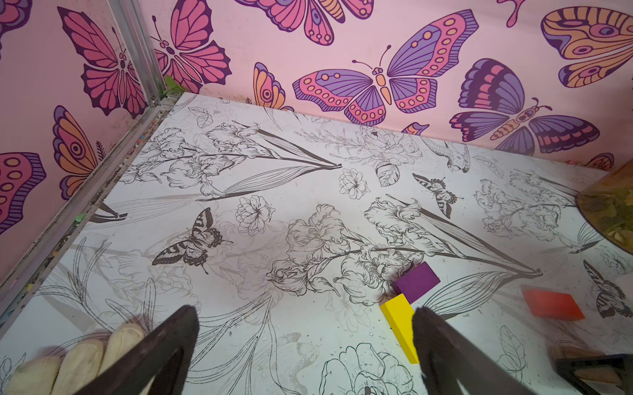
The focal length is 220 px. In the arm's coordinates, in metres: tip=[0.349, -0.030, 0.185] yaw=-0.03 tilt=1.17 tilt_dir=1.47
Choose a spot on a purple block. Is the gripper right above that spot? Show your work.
Purple block: pixel (416, 283)
Going straight down, the gripper lands at: (279, 362)
Error right in the picture ≈ 0.169 m
Error up in the picture ≈ 0.078 m
Picture right, in the arm's axes = (cos(yaw), sin(yaw)) = (cos(-0.03), sin(-0.03)) = (1.000, -0.030)
Picture up, in the arm's axes = (-sin(yaw), cos(yaw)) = (0.030, 1.000)
Move = error right · picture right + error up · picture up = 0.169 · (1.000, -0.030) + 0.078 · (0.030, 1.000) = (0.171, 0.073) m
Goal = tip + move = (0.349, -0.030) + (0.171, 0.073) = (0.520, 0.043) m
Length of the move = √(0.171² + 0.073²) = 0.186 m
Lined up (within 0.02 m)? 0.186 ≥ 0.02, so no
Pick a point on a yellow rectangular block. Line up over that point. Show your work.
Yellow rectangular block: pixel (396, 309)
Going straight down, the gripper lands at: (279, 362)
Error right in the picture ≈ 0.134 m
Error up in the picture ≈ 0.048 m
Picture right, in the arm's axes = (cos(yaw), sin(yaw)) = (cos(-0.03), sin(-0.03)) = (1.000, -0.030)
Picture up, in the arm's axes = (-sin(yaw), cos(yaw)) = (0.030, 1.000)
Move = error right · picture right + error up · picture up = 0.134 · (1.000, -0.030) + 0.048 · (0.030, 1.000) = (0.135, 0.044) m
Goal = tip + move = (0.349, -0.030) + (0.135, 0.044) = (0.484, 0.014) m
Length of the move = √(0.135² + 0.044²) = 0.142 m
Lined up before the move (within 0.02 m)? 0.142 ≥ 0.02, so no
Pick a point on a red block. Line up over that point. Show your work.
Red block: pixel (550, 305)
Going straight down, the gripper lands at: (279, 362)
Error right in the picture ≈ 0.357 m
Error up in the picture ≈ 0.060 m
Picture right, in the arm's axes = (cos(yaw), sin(yaw)) = (cos(-0.03), sin(-0.03)) = (1.000, -0.030)
Picture up, in the arm's axes = (-sin(yaw), cos(yaw)) = (0.030, 1.000)
Move = error right · picture right + error up · picture up = 0.357 · (1.000, -0.030) + 0.060 · (0.030, 1.000) = (0.359, 0.049) m
Goal = tip + move = (0.349, -0.030) + (0.359, 0.049) = (0.708, 0.019) m
Length of the move = √(0.359² + 0.049²) = 0.362 m
Lined up before the move (within 0.02 m)? 0.362 ≥ 0.02, so no
